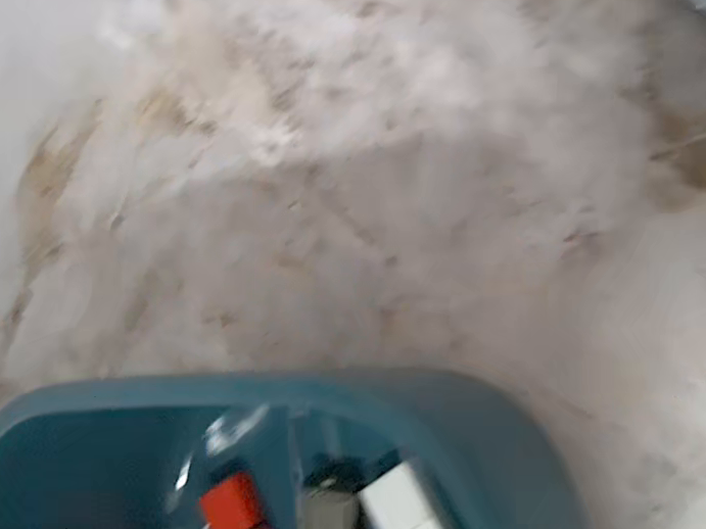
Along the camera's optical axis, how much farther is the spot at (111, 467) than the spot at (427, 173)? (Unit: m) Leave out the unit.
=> 0.034
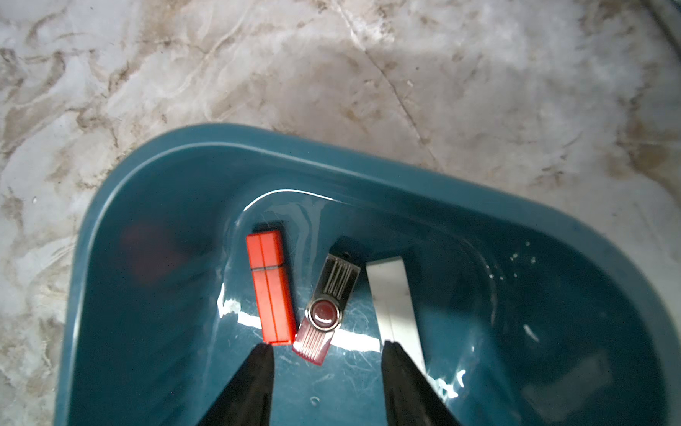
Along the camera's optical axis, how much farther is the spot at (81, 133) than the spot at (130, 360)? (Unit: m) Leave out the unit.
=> 0.043
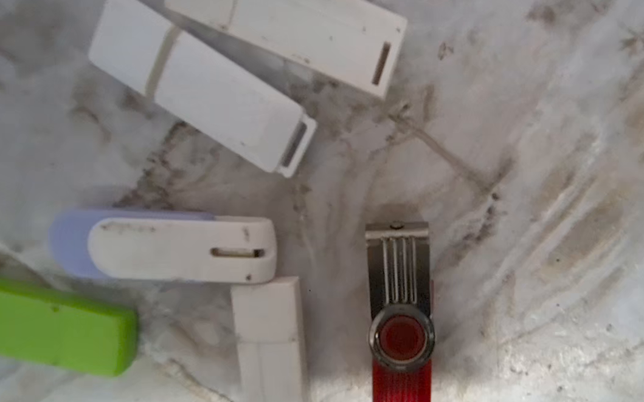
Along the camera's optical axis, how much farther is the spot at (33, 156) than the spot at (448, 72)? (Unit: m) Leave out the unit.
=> 0.024
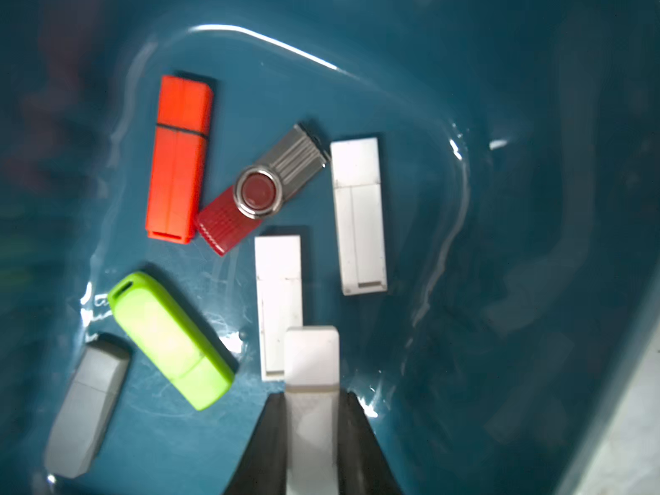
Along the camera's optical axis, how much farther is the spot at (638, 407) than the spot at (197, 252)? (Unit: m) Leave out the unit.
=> 0.035
